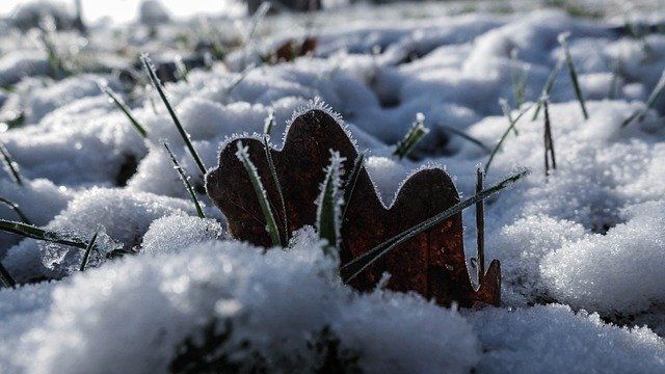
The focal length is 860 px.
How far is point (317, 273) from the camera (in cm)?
14.5
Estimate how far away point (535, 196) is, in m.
0.239
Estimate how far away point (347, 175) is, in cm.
18.6
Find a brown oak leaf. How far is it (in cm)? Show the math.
Location: (362, 213)
Opposite edges: (222, 151), (499, 279)
Span in the image = √((499 - 222)² + (279 - 151)²) = 305 px
True span ≈ 6.5 cm
Depth = focal length · true span / span in the image = 860 · 6.5 / 305 = 18.3 cm
